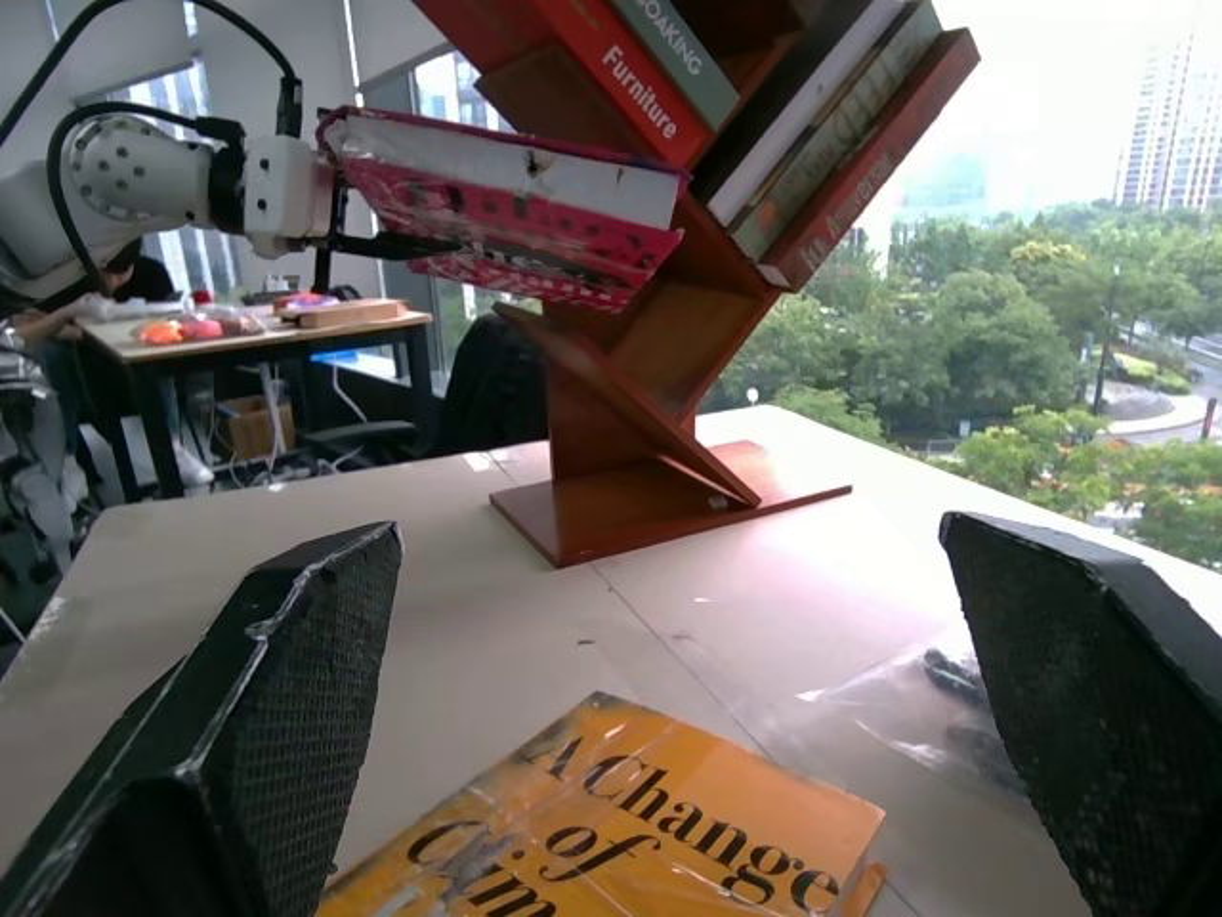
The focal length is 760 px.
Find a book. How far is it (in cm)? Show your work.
Position in the image: (548, 220)
Endpoints: (347, 180), (677, 245)
Size in the image = √((677 - 347)² + (245 - 180)²) = 336 px
Actual size ≈ 16.8 cm
Depth = focal length · actual size / size in the image = 760 · 16.8 / 336 = 38.0 cm
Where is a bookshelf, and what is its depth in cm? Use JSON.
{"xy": [684, 316], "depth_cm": 65.2}
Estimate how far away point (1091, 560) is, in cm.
7.4
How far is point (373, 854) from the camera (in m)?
0.302
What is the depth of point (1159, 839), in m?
0.063
